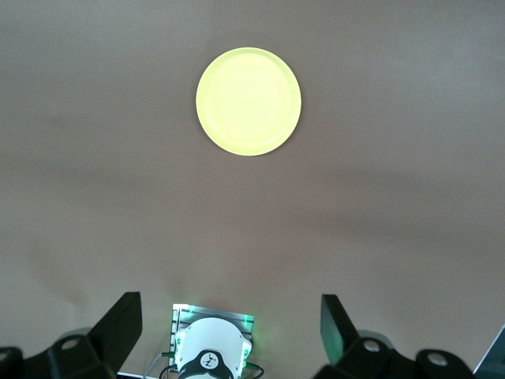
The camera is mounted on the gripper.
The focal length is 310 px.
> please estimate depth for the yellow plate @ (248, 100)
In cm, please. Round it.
55
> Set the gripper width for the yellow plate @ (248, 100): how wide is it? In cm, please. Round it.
19
